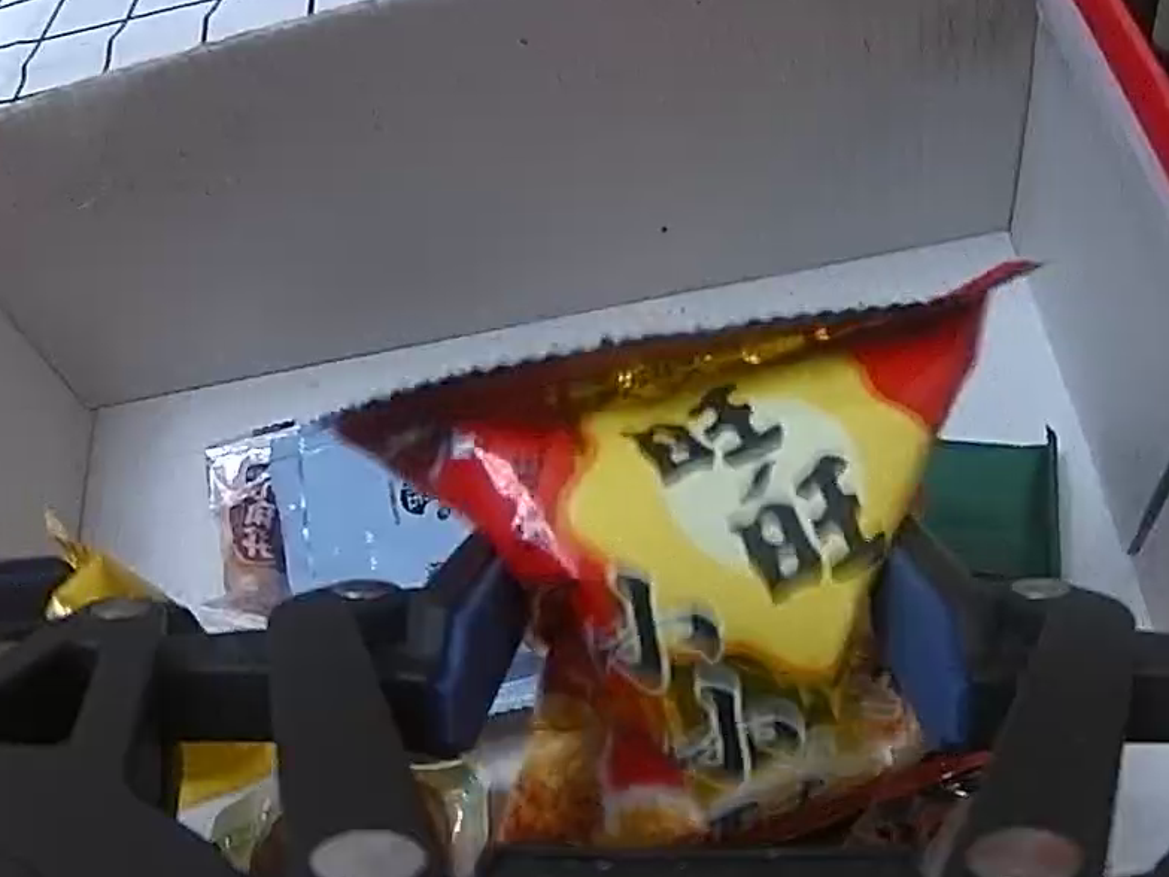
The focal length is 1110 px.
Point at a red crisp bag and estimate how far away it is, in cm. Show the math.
Pixel: (704, 501)
Edges: (681, 339), (778, 810)
Apparent size = √((778 - 681)² + (810 - 339)²) = 481 px
Actual size ≈ 5.6 cm
Distance = focal length · actual size / apparent size = 1110 · 5.6 / 481 = 12.9 cm
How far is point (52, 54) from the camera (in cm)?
41.3
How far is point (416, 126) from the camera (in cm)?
24.0
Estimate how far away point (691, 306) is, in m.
0.294
